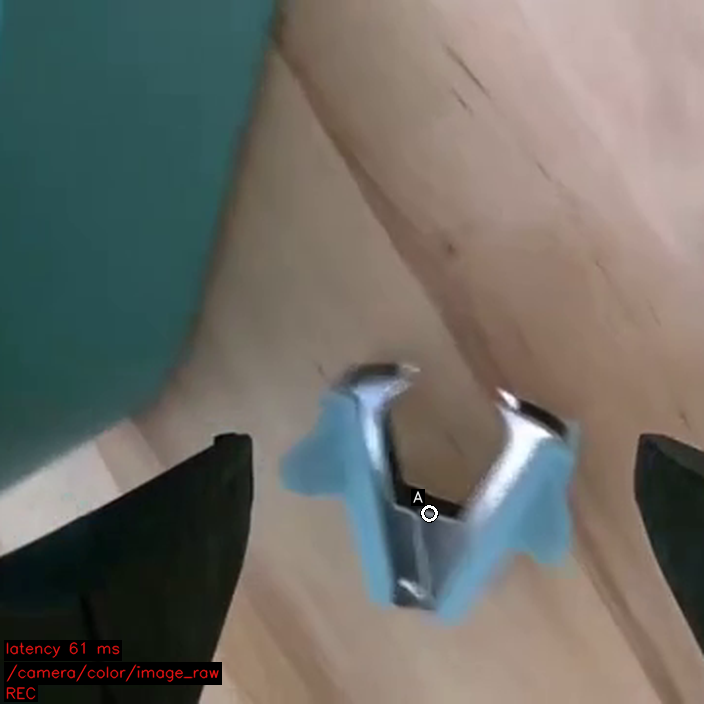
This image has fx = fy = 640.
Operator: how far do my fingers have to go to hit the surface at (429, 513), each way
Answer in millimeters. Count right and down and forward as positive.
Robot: -3, 16, 11
